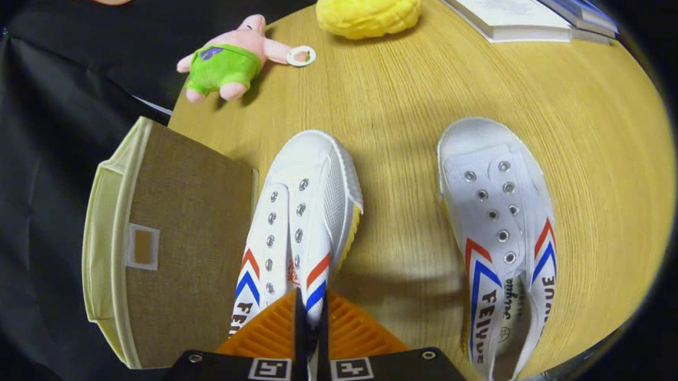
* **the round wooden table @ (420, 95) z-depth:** 24.9 cm
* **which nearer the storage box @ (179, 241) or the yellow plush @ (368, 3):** the storage box
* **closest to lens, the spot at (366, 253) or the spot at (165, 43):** the spot at (366, 253)
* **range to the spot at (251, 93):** 38.7 cm
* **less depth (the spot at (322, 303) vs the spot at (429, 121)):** the spot at (322, 303)
